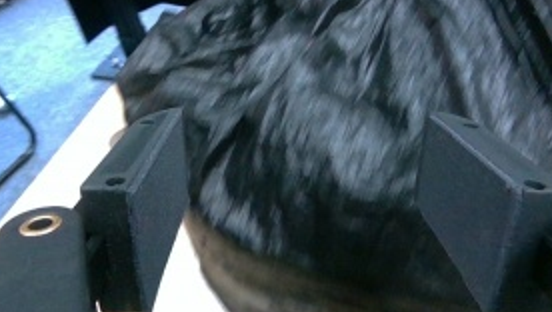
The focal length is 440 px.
Input: Range to the point at (29, 197)?
1: 31 cm 2: 53 cm
Output: 2
Input: How far from the camera would you say the point at (31, 189) is?
1: 224 cm 2: 110 cm 3: 54 cm
Output: 3
Input: Depth check: is the point at (91, 159) in front of the point at (9, 173) from the camera's point of view?
1: Yes 2: No
Output: 1
Input: I need to know which is nearer the camera, the point at (77, 45) or the point at (19, 161).
1: the point at (77, 45) 2: the point at (19, 161)
Output: 2
